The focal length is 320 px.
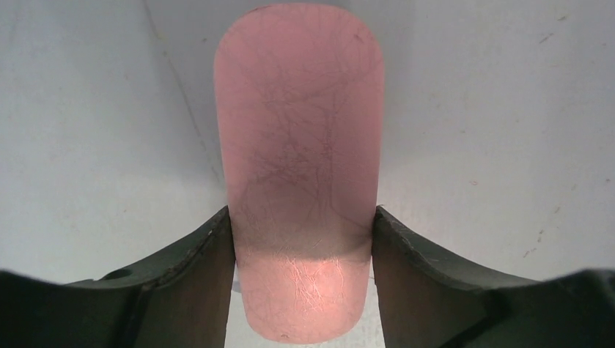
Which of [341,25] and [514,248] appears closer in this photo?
[341,25]

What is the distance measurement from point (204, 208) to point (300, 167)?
7.2cm

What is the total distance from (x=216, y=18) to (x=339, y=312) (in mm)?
140

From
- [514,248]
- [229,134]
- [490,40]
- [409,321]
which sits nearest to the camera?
[409,321]

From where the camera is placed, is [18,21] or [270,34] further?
[18,21]

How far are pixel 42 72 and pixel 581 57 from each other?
23.8 centimetres

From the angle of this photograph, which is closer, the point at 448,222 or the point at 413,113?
the point at 413,113

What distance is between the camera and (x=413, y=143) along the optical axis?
15.4 centimetres

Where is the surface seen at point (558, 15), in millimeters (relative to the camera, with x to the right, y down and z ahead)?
(108, -69, 135)

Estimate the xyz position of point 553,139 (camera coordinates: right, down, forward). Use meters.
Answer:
(0.125, -0.017, 0.157)

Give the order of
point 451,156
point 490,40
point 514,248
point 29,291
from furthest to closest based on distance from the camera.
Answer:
point 514,248
point 451,156
point 490,40
point 29,291

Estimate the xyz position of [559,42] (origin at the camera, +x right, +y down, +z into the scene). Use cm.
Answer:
(11.3, -5.9, 13.9)

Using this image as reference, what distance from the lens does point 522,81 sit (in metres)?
0.145

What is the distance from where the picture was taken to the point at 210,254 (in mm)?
100

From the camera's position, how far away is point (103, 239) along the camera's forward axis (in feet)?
0.548

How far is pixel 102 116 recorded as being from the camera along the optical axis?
14.2 centimetres

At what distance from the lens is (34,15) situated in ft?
0.410

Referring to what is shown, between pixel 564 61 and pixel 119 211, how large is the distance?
226 millimetres

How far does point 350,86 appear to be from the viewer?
10.8cm

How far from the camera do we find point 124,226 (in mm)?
165

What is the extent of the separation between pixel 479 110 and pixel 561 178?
6.5cm

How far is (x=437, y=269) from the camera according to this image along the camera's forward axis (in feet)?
0.250

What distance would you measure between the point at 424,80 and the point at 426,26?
0.88 inches
